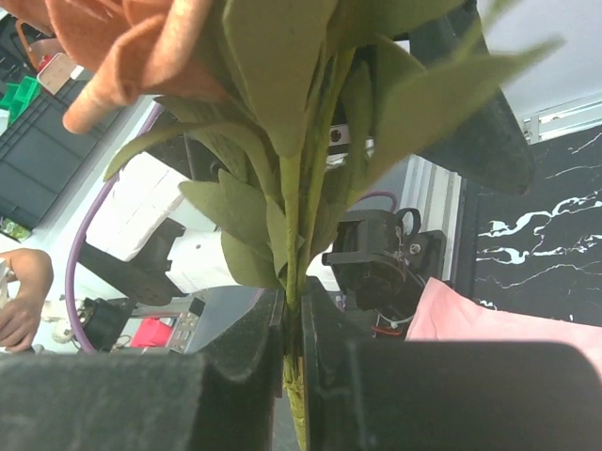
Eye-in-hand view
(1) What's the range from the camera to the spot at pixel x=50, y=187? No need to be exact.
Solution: The spot at pixel x=50, y=187 sits about 198 cm away.
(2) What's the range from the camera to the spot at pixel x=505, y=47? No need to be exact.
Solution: The spot at pixel x=505, y=47 sits about 52 cm away.
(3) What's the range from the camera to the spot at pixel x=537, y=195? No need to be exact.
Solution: The spot at pixel x=537, y=195 sits about 45 cm away.
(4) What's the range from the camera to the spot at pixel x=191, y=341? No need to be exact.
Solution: The spot at pixel x=191, y=341 sits about 77 cm away.
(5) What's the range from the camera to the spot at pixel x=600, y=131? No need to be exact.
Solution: The spot at pixel x=600, y=131 sits about 45 cm away.
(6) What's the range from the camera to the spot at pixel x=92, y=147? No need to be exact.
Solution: The spot at pixel x=92, y=147 sits about 214 cm away.
